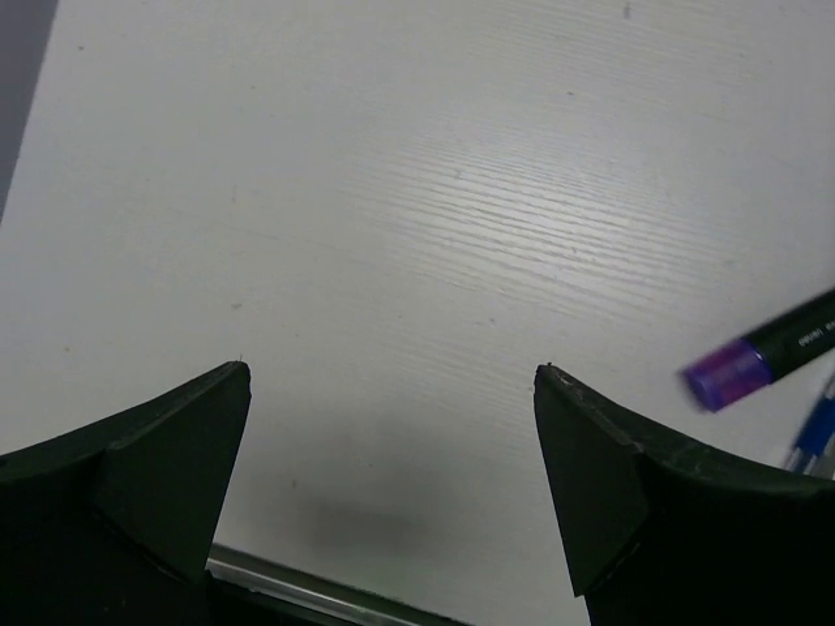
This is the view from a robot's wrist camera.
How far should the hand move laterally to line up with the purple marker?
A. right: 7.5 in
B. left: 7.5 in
A
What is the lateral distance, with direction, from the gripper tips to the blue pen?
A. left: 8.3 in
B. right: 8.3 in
B
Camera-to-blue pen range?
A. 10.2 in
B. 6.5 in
A
